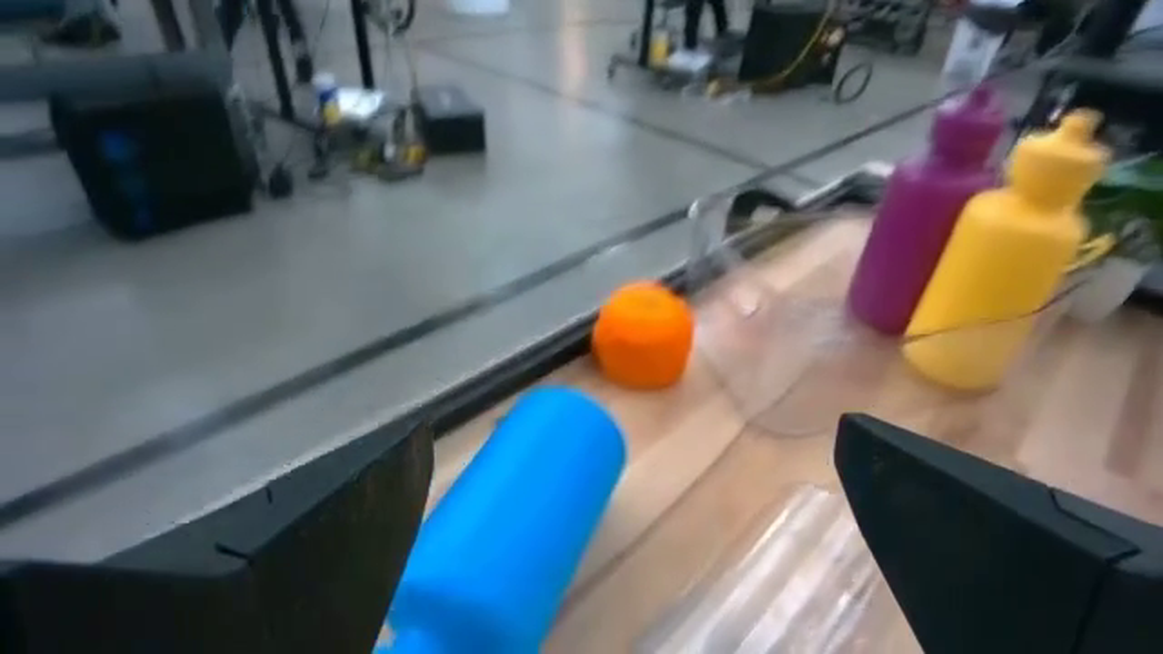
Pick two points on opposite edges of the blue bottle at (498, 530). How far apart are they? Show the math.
Real size: about 6.9 cm
Opposite edges: (438, 502), (576, 567)
Apparent size = sqrt((576 - 438)^2 + (567 - 502)^2) = 153 px
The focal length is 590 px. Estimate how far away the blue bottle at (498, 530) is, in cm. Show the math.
Depth = focal length * real size / apparent size = 590 * 6.9 / 153 = 26.6 cm
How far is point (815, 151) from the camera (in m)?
3.054
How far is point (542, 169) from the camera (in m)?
2.799
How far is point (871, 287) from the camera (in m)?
0.499
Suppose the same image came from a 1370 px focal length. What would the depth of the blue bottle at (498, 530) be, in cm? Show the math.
Depth = focal length * real size / apparent size = 1370 * 6.9 / 153 = 61.8 cm
